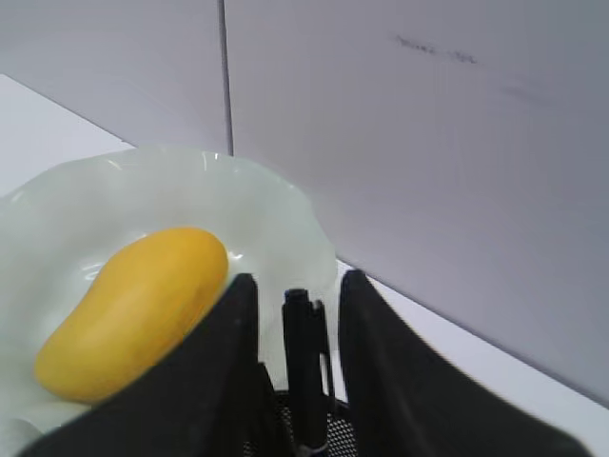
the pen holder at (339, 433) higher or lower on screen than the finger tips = Lower.
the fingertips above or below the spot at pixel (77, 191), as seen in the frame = Below.
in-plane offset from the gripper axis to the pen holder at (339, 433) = Right 1.8 cm, down 10.9 cm.
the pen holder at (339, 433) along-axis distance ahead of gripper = 5.4 cm.
